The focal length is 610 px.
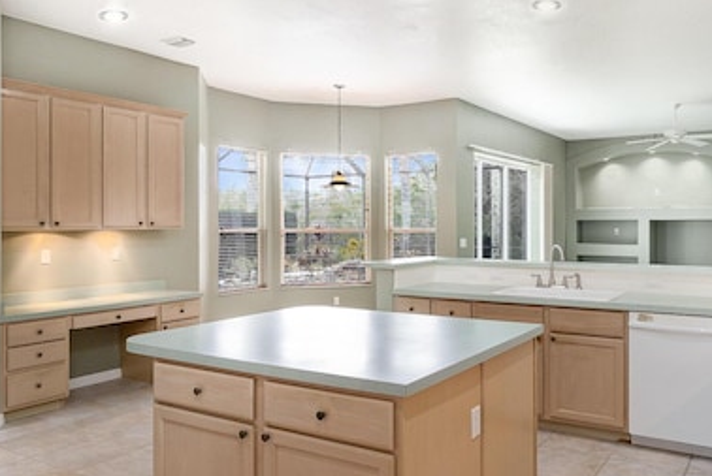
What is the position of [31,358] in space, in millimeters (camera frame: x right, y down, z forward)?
(-2224, 841, 4539)

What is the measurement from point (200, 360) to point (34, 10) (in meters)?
3.52

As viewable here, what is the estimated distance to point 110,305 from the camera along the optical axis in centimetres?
498

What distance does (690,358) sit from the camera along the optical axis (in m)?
3.37

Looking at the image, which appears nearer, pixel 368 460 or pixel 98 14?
pixel 368 460

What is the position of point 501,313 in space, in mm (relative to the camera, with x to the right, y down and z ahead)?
(1003, 514, 4060)

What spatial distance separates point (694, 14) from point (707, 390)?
254 centimetres

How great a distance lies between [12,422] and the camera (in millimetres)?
4531

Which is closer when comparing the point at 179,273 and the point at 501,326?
the point at 501,326

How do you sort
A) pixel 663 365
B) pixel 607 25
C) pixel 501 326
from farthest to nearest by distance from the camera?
pixel 607 25 > pixel 663 365 > pixel 501 326

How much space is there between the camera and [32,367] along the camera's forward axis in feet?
15.0

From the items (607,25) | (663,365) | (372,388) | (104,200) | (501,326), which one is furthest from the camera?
(104,200)

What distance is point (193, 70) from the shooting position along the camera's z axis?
6022mm

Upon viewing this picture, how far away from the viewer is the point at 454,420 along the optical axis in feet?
7.01

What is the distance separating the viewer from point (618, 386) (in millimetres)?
3635

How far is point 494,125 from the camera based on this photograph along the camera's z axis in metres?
7.77

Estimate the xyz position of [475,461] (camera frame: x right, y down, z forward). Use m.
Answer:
(0.46, 0.85, 2.27)

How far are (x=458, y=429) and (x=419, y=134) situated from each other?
214 inches

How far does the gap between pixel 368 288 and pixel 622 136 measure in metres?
4.95

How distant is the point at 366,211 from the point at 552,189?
3.53 meters

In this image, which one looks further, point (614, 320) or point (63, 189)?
point (63, 189)

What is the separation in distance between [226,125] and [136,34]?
1983 mm

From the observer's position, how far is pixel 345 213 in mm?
7682
